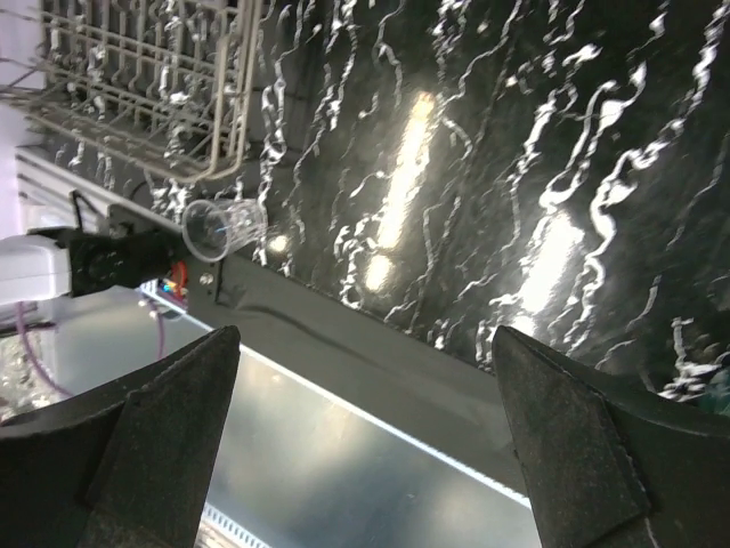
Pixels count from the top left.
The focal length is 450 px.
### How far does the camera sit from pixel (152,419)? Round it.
4 in

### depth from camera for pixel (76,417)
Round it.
3 in

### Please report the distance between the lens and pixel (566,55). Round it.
13 in

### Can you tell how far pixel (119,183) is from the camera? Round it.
24 in

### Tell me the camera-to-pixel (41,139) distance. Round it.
25 in

